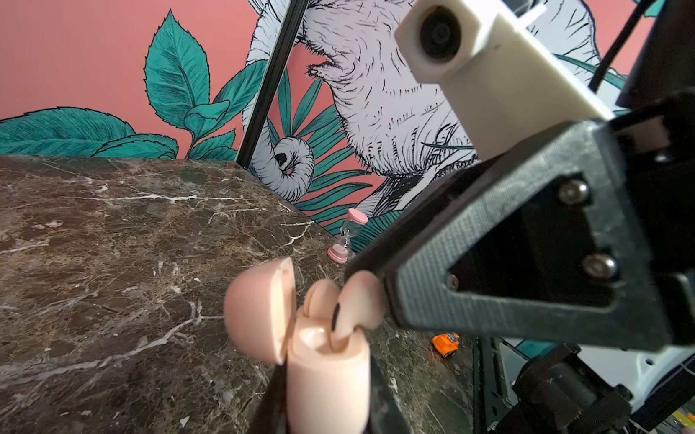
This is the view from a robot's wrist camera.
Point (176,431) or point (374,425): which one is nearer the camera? point (374,425)
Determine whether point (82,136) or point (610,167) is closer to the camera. point (610,167)
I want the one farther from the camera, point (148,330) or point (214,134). point (214,134)
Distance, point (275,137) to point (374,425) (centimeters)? 81.6
